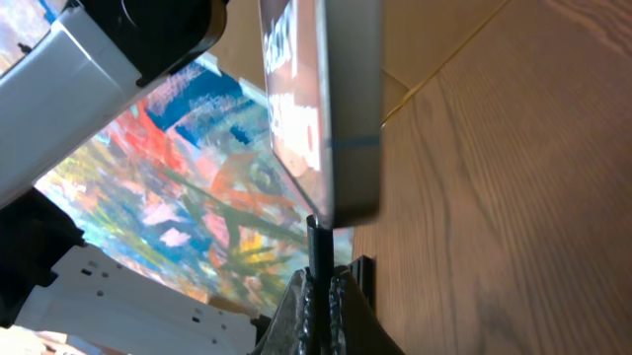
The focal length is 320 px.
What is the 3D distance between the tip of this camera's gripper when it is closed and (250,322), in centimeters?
27.5

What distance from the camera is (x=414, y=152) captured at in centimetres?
57.8

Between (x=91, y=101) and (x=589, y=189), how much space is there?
0.397 meters

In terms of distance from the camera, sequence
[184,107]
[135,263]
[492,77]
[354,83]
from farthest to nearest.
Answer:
[135,263]
[184,107]
[492,77]
[354,83]

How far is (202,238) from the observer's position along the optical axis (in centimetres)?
124.8

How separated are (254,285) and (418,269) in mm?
1153

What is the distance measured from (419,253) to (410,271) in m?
0.027

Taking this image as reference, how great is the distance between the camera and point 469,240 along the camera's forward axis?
1.216 ft

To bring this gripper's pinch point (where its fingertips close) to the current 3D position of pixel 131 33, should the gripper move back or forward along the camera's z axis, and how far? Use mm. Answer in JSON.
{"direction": "forward", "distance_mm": 84}

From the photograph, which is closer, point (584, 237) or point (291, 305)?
point (291, 305)

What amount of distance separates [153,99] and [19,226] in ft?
2.157

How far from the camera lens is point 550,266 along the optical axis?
27.8 cm

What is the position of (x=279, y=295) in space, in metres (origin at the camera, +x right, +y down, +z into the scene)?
(-0.150, 0.546, 1.458)

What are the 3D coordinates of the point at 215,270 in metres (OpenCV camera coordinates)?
(-0.427, 0.418, 1.405)

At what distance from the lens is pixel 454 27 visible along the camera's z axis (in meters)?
0.604

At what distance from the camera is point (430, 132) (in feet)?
1.848

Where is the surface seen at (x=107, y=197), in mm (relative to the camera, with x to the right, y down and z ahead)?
(-754, 81, 1165)

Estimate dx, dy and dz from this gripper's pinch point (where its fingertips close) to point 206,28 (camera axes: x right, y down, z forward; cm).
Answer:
(-6.3, -12.3, 9.6)

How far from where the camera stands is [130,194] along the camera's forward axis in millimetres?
1131

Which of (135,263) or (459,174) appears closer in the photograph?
(459,174)

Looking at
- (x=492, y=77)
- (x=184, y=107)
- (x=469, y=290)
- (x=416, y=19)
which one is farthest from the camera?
(x=184, y=107)

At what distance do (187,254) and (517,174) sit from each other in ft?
4.255

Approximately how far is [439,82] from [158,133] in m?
0.758

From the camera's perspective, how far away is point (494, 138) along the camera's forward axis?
1.369 ft

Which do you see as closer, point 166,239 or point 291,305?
point 291,305

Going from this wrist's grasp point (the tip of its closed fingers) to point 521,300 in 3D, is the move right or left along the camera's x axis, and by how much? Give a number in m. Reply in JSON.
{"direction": "right", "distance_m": 0.188}

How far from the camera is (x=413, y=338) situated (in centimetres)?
36.9
